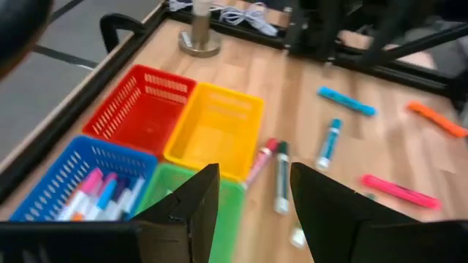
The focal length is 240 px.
For someone facing the lens head-on, which arm, right or left, could reach the blue basket at pixel (90, 153) without crossing their body?
a. right
b. left
Answer:
a
If one arm comes in from the left edge of the photo and another from the right, which arm is farther from the red basket at pixel (134, 120), left or right?
a. right
b. left
Answer:
a
